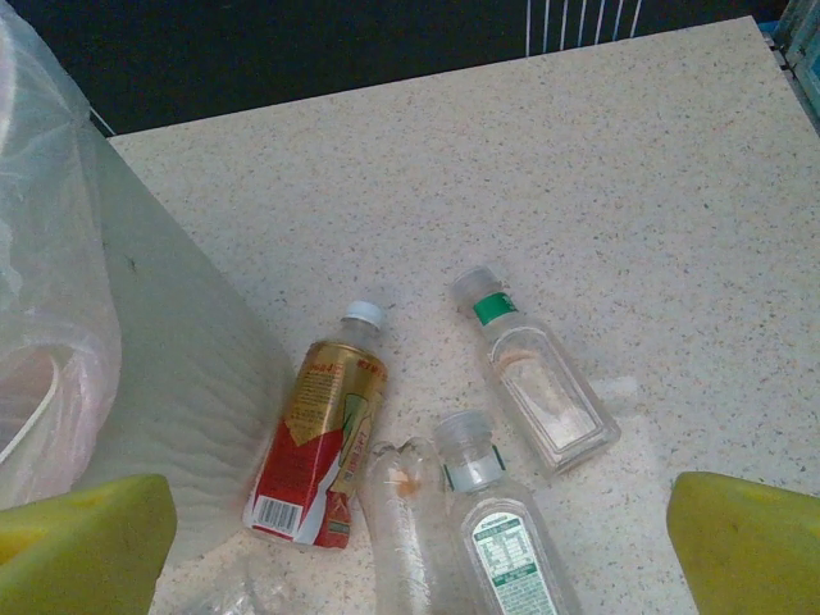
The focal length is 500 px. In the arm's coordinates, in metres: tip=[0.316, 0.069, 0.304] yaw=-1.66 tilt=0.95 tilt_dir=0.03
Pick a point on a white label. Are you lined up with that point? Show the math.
White label: at (502, 541)
Where the gripper would land if lowered straight down: (483, 548)
Offset right in the image: about 0.013 m
Offset up in the image: about 0.004 m
Image right, in the arm's axes = (cos(yaw), sin(yaw)) = (cos(-1.66), sin(-1.66)) = (-0.089, -0.996)
Image up, in the arm's axes = (-sin(yaw), cos(yaw)) = (0.996, -0.089)
Move = offset right * image right + offset up * image up = 0.013 * (-0.089, -0.996) + 0.004 * (0.996, -0.089) = (0.003, -0.013) m
Target = tip + move = (0.316, 0.069) + (0.003, -0.013) = (0.319, 0.056) m
Distance to move = sqrt(0.003^2 + (-0.013)^2) = 0.013 m
Lined up (within 0.02 m)? 0.013 < 0.02, so yes
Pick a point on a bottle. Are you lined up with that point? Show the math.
Bottle: at (551, 402)
Where the gripper would land if lowered straight down: (483, 548)
Offset right in the image: about 0.051 m
Offset up in the image: about 0.087 m
Image right, in the arm's axes = (cos(yaw), sin(yaw)) = (cos(-1.66), sin(-1.66)) = (-0.089, -0.996)
Image up, in the arm's axes = (-sin(yaw), cos(yaw)) = (0.996, -0.089)
Move = offset right * image right + offset up * image up = 0.051 * (-0.089, -0.996) + 0.087 * (0.996, -0.089) = (0.082, -0.059) m
Target = tip + move = (0.316, 0.069) + (0.082, -0.059) = (0.398, 0.010) m
Distance to move = sqrt(0.082^2 + (-0.059)^2) = 0.101 m
Lined up (within 0.02 m)? 0.101 >= 0.02, so no
